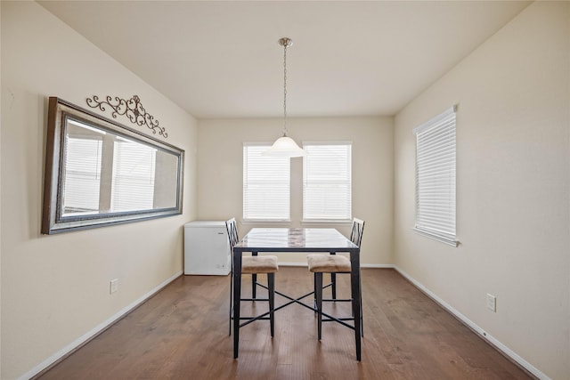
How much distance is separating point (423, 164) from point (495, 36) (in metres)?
1.63

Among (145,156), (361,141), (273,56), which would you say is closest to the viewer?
(273,56)

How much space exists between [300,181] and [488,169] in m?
2.78

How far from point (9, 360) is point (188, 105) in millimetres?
3369

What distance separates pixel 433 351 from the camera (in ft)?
7.18

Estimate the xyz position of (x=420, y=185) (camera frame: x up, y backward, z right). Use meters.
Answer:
(0.06, -3.64, 1.85)

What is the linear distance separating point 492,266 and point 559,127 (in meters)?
1.19

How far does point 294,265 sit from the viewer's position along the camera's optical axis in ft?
15.3

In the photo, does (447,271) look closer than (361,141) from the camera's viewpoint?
Yes

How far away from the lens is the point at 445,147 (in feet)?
9.92

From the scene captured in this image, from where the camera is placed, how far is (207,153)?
480cm

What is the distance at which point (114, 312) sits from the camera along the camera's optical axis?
2.67 metres

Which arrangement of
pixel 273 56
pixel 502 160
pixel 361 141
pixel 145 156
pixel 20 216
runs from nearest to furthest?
pixel 20 216 → pixel 502 160 → pixel 273 56 → pixel 145 156 → pixel 361 141

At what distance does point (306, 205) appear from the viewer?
15.3ft

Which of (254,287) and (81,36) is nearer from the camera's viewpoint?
(81,36)

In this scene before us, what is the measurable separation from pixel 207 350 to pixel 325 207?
9.75 ft

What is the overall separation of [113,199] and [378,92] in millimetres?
3371

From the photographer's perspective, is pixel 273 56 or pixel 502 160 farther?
pixel 273 56

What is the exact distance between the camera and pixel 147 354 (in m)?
2.14

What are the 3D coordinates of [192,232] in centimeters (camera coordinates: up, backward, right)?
(-66, -416, -143)

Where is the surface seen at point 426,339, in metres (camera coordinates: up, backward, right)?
(-1.32, -2.36, 1.24)

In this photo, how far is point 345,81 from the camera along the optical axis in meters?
3.18

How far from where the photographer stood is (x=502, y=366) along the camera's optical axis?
6.51 ft
